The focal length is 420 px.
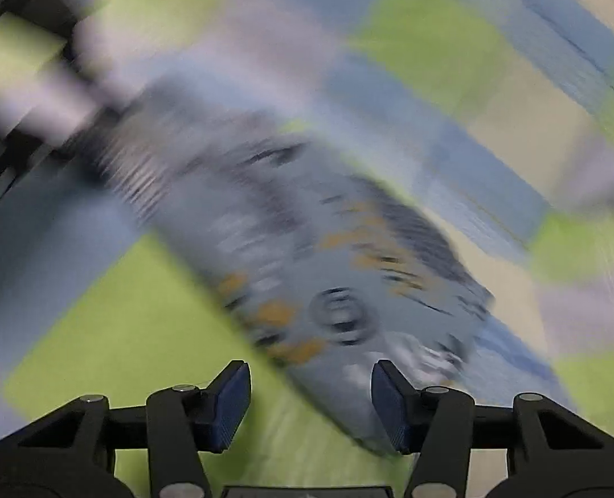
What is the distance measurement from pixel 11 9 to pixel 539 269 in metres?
0.568

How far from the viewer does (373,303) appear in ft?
0.723

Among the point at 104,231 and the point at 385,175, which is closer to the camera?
the point at 104,231

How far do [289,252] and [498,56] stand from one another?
0.446 metres

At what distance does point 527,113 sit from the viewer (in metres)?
0.495

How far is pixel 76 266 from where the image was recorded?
0.548 ft

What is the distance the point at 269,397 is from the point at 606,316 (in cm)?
38.8

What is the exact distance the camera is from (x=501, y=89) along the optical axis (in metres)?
0.491

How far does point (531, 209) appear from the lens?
52.3 cm

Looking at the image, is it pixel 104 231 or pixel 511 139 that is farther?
pixel 511 139

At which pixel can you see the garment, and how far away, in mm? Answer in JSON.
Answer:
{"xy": [312, 259], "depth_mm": 220}

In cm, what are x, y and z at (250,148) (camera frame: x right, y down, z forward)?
(-3.7, -6.6, 27.4)

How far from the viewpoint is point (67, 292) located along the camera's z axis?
0.156m

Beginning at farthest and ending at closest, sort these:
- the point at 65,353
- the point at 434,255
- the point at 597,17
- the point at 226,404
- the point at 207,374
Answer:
the point at 597,17 > the point at 434,255 > the point at 207,374 > the point at 65,353 > the point at 226,404

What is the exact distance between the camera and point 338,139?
47.8cm

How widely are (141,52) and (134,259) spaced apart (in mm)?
301

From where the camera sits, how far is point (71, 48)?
156mm

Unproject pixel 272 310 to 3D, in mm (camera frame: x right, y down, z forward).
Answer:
(-15, 27, 190)
